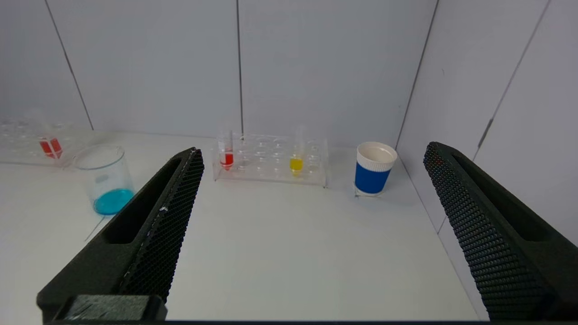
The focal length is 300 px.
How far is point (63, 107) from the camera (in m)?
0.74
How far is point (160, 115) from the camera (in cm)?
74.0
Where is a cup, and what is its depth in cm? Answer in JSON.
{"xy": [376, 154], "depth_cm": 58.5}
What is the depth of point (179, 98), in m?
0.71
